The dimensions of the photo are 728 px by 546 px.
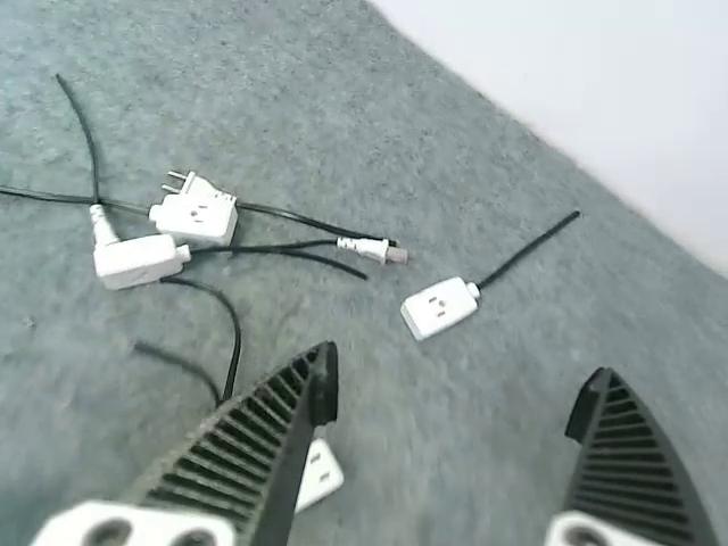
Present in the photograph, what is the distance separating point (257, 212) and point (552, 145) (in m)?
0.267

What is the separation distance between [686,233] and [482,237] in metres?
0.182

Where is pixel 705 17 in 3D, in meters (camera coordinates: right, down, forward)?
(0.204, -0.158, 0.315)

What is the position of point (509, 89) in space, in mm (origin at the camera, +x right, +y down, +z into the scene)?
(117, -161, 450)

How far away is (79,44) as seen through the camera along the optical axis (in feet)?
1.353

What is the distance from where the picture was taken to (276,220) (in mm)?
388

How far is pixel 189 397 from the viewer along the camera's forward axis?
334 millimetres

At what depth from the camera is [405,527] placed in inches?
12.89

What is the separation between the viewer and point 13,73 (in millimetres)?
393

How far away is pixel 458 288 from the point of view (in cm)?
37.1

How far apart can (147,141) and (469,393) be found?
305 millimetres

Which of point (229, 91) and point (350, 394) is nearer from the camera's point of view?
point (350, 394)

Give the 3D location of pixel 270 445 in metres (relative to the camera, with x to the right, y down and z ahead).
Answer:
(-0.019, 0.030, 0.091)

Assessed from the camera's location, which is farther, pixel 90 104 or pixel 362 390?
pixel 90 104

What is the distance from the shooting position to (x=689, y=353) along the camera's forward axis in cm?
40.6

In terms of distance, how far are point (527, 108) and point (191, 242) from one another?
0.304 metres

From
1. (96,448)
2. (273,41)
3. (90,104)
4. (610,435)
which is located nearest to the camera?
(610,435)

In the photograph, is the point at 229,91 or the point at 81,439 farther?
the point at 229,91

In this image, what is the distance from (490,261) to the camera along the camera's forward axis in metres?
0.406

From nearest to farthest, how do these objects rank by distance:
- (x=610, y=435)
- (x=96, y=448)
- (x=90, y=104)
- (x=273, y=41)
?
(x=610, y=435)
(x=96, y=448)
(x=90, y=104)
(x=273, y=41)

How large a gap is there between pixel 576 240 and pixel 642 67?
0.445ft

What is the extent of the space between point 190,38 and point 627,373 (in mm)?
444

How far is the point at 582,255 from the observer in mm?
422
